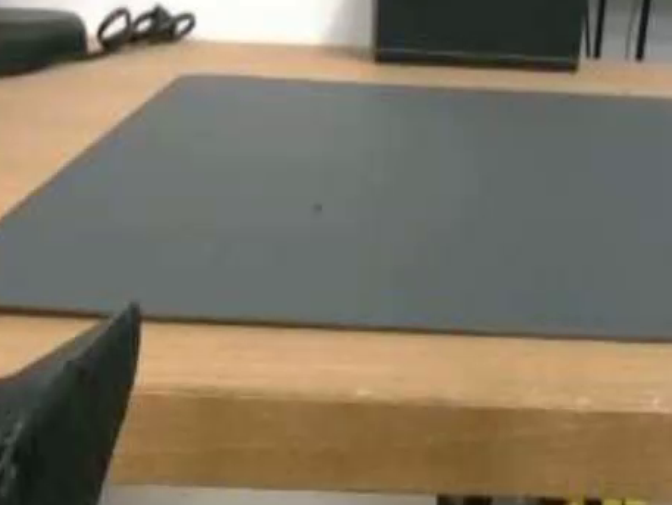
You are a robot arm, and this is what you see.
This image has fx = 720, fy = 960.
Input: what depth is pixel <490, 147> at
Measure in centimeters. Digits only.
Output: 44
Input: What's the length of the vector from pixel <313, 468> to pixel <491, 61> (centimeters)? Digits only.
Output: 55
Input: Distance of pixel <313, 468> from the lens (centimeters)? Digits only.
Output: 23
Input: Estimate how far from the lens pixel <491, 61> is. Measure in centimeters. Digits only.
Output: 72
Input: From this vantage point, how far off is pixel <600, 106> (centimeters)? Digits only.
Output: 55
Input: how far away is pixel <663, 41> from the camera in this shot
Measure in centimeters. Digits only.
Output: 289
